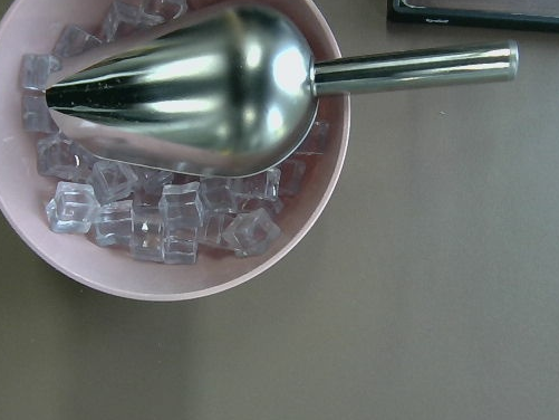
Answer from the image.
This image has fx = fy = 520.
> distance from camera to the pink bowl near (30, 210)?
About 11.3 inches
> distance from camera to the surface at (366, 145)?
About 14.8 inches
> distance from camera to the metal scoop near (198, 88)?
About 10.3 inches
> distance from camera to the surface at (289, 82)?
About 10.2 inches
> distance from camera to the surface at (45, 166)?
About 12.2 inches
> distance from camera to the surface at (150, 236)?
About 12.4 inches
